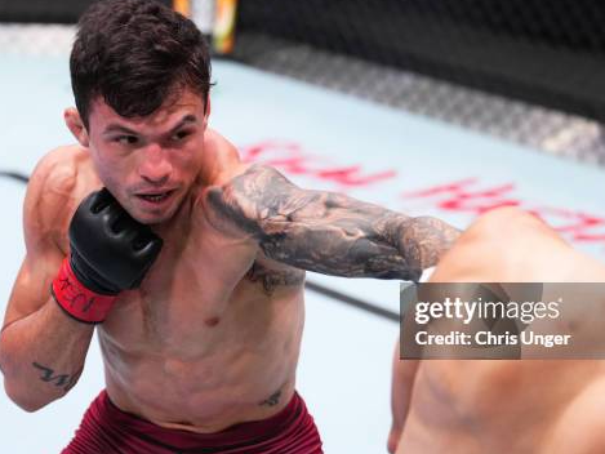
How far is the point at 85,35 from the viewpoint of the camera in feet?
13.2

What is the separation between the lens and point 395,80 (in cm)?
1267

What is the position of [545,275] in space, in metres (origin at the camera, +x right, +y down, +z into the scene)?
(0.24, 0.05, 2.49)

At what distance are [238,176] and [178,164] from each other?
19cm

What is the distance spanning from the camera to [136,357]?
4528mm

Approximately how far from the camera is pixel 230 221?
4.16 meters

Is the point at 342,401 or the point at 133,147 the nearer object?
the point at 133,147

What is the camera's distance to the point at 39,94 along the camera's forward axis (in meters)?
11.9

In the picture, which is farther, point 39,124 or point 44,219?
point 39,124

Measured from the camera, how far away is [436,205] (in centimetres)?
925

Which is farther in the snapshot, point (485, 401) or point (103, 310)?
point (103, 310)

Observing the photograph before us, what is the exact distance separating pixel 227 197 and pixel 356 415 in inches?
90.7

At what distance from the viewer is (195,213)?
428cm

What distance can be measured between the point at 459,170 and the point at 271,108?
186 centimetres

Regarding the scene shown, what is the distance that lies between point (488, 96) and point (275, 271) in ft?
24.8

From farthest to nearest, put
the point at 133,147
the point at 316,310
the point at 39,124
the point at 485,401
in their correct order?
the point at 39,124 → the point at 316,310 → the point at 133,147 → the point at 485,401

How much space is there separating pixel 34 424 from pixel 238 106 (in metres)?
5.70

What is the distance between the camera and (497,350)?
2456mm

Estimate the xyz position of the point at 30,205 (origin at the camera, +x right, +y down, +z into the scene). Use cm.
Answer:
(-48, -4, 443)

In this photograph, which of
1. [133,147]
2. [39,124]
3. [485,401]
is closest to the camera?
[485,401]

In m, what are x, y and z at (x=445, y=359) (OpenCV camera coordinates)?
(0.14, 0.13, 2.44)

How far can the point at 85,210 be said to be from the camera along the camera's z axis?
4064 millimetres

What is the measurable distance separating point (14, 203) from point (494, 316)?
657 cm
